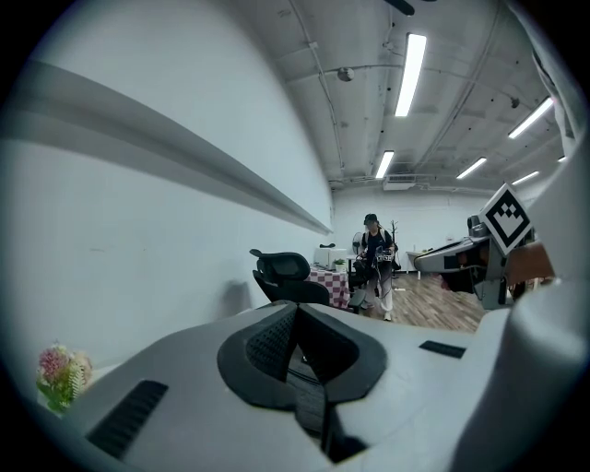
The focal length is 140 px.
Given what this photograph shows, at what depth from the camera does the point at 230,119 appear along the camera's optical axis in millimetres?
534

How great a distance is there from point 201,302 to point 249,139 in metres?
0.903

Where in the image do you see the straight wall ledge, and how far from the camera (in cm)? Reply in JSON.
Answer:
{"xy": [183, 152], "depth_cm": 46.6}

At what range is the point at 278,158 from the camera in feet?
3.419

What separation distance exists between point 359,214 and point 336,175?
1.514 m

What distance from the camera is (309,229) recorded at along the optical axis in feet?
7.692

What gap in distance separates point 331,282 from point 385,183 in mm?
3939

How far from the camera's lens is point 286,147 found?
1187 mm

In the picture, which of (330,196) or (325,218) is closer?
(325,218)

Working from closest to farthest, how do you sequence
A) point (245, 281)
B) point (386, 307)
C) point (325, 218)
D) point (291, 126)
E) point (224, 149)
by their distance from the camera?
point (224, 149) → point (245, 281) → point (291, 126) → point (386, 307) → point (325, 218)

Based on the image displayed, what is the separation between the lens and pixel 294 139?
4.604ft

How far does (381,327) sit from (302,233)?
196.3 centimetres

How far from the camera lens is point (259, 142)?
0.784 meters

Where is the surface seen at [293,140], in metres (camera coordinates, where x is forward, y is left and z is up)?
(1.386, 0.023, 1.072)

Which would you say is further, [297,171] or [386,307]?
[386,307]

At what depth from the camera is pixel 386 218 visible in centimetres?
405.0

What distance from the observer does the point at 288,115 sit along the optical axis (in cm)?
124.8

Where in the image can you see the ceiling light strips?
(409, 65)

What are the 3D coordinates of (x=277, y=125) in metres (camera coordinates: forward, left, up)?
(1.025, 0.154, 0.962)
